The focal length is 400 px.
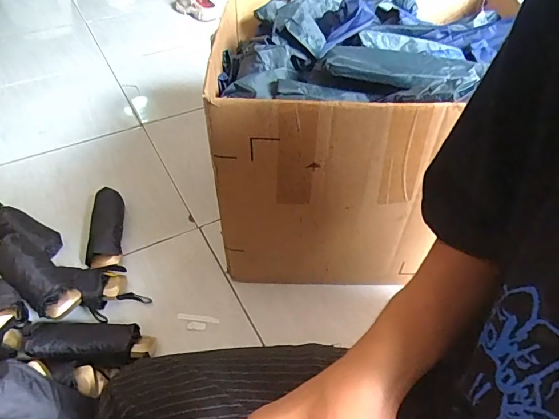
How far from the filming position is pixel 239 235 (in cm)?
59.0

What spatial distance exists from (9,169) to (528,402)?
38.08 inches

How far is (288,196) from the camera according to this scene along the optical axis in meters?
0.526

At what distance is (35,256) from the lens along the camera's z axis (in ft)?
1.962

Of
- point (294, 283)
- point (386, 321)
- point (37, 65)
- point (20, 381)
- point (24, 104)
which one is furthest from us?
point (37, 65)

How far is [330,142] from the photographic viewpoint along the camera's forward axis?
1.517 feet

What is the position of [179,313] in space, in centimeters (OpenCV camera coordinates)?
(-16.0, 16.5, 62.9)

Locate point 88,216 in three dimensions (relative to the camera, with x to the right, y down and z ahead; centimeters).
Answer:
(-37.2, 1.4, 76.3)

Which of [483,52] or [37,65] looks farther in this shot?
[37,65]

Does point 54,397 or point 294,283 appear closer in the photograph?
point 54,397

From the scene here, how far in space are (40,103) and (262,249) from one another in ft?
2.651

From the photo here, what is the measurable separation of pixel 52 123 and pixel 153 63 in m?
0.455

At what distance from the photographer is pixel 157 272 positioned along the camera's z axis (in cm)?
67.7

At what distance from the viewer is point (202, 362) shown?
46.4cm

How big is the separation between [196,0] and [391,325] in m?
1.424

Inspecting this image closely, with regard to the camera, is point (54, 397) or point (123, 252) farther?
point (123, 252)

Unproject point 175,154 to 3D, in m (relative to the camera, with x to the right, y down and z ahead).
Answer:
(-0.244, -0.129, 0.924)

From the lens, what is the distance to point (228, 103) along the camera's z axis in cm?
43.3

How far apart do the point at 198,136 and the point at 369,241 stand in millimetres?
570

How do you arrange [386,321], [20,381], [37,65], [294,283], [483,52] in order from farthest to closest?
[37,65], [294,283], [483,52], [20,381], [386,321]

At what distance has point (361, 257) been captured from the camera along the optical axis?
24.27 inches

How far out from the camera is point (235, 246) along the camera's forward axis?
60.9 centimetres

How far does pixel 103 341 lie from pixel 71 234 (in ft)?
0.894
